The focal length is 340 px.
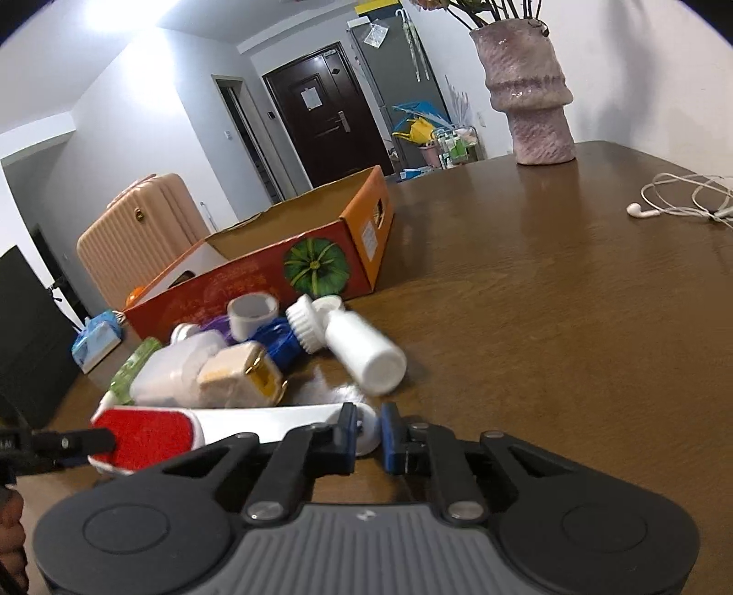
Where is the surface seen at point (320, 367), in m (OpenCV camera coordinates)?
(-0.033, 0.026, 0.232)

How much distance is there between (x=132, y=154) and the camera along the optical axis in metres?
2.253

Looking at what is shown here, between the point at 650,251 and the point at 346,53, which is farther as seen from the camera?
the point at 346,53

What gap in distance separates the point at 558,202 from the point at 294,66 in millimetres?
4794

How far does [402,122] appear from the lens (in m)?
2.414

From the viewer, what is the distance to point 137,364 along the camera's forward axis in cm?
31.6

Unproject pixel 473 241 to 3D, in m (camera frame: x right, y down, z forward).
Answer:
(0.097, -0.082, 0.298)

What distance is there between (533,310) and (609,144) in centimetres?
53.3

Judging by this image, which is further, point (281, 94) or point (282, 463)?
point (281, 94)

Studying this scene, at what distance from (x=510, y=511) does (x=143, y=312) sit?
414 millimetres

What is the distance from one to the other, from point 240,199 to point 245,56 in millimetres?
2634

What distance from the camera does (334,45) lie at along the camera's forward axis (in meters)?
3.283

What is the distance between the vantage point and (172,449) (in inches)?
5.83

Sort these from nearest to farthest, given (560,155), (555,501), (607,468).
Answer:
1. (555,501)
2. (607,468)
3. (560,155)

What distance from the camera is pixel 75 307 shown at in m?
3.039

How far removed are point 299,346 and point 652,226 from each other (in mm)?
320

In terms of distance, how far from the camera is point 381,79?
7.513 feet

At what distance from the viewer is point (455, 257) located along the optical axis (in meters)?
0.287

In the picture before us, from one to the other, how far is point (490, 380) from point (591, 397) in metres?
0.055

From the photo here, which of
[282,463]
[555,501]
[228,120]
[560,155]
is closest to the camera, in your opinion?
[555,501]

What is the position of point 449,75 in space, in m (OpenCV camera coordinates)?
(0.528, -1.676, 1.728)

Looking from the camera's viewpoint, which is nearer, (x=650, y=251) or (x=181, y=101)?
(x=650, y=251)

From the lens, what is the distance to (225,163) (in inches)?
102.82
